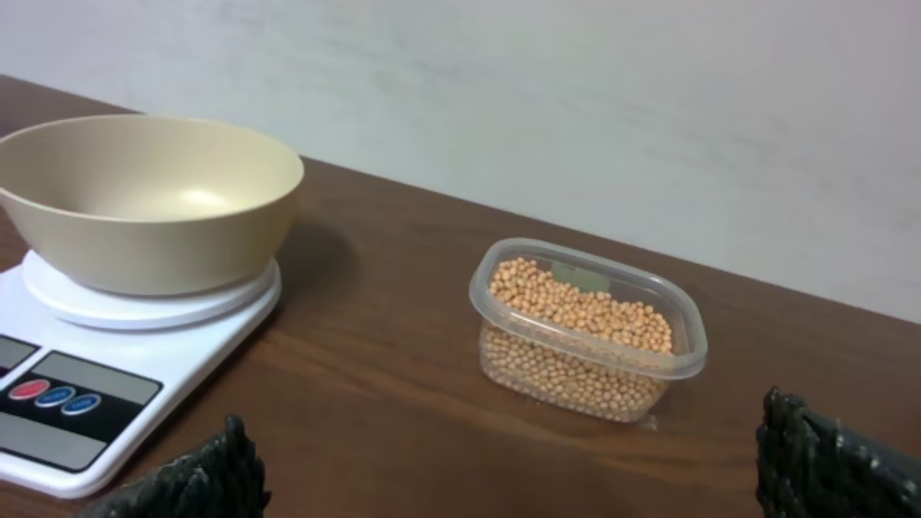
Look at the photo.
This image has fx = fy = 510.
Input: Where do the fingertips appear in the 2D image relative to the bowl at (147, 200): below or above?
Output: below
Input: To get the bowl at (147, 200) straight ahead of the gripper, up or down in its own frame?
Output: down
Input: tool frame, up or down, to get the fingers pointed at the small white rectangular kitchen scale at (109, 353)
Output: down
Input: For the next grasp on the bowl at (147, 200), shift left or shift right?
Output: left
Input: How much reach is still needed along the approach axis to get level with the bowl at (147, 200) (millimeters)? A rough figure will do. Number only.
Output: 286
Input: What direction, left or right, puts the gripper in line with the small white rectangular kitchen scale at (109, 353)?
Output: left
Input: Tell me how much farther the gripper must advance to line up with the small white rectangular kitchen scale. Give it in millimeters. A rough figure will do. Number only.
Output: 163
